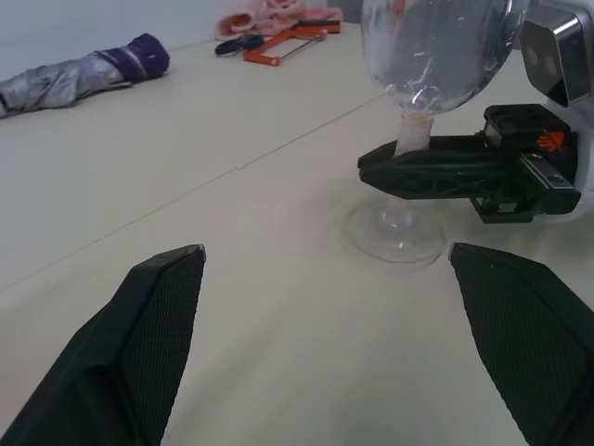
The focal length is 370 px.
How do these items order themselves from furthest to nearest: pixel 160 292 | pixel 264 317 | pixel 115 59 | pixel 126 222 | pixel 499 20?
pixel 115 59
pixel 126 222
pixel 264 317
pixel 499 20
pixel 160 292

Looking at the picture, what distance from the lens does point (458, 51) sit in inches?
5.67

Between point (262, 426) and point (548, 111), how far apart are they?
0.21 metres

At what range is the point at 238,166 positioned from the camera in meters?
0.32

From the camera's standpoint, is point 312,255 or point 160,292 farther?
point 312,255

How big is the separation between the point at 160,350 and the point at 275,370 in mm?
116

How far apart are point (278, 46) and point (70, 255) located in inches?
20.37

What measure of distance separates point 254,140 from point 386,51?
0.22 meters

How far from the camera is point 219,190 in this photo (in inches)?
11.67

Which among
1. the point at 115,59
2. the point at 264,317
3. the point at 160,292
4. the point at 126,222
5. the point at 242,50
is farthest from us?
the point at 242,50

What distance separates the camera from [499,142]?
7.28 inches

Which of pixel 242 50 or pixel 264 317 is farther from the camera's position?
pixel 242 50

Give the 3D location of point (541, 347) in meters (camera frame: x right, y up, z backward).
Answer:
(0.045, -0.023, -0.067)

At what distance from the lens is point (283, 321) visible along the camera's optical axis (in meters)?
0.20

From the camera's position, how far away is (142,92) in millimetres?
472

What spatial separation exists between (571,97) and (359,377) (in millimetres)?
162

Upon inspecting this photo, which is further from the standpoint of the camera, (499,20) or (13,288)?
(13,288)

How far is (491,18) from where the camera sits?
135 millimetres

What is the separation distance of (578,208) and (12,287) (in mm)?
321

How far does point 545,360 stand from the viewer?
66mm

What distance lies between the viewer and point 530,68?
189 millimetres

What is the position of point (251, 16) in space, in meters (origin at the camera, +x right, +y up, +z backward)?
(-0.084, 0.376, -0.654)

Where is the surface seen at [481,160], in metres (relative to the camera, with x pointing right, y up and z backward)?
(0.092, 0.033, -0.183)
